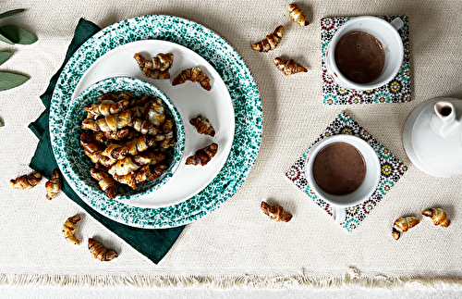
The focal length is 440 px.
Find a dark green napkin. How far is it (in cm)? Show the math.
Location: (47, 163)
Edges: (51, 80), (156, 263)
Span in the image = sqrt((156 - 51)^2 + (263 - 80)^2) = 211 px
Real span ≈ 24.6 cm
Depth = focal length * real span / span in the image = 440 * 24.6 / 211 = 51.3 cm
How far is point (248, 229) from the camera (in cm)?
52.2
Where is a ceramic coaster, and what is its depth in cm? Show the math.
Location: (385, 164)
Edges: (297, 159), (396, 181)
Span in the image = sqrt((396 - 297)^2 + (181 - 159)^2) = 101 px
Real span ≈ 11.8 cm
Depth = focal length * real span / span in the image = 440 * 11.8 / 101 = 51.4 cm
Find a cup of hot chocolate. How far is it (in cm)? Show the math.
Location: (343, 172)
Edges: (342, 134), (344, 220)
Span in the image = sqrt((344 - 342)^2 + (220 - 134)^2) = 86 px
Real span ≈ 9.6 cm
Depth = focal length * real span / span in the image = 440 * 9.6 / 86 = 49.1 cm
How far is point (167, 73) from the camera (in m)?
0.476
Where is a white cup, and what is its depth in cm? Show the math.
Location: (365, 184)
Edges: (339, 222), (352, 135)
Span in the image = sqrt((352 - 339)^2 + (222 - 135)^2) = 88 px
Real span ≈ 9.5 cm
Depth = focal length * real span / span in the image = 440 * 9.5 / 88 = 47.5 cm
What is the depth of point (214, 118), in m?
0.483
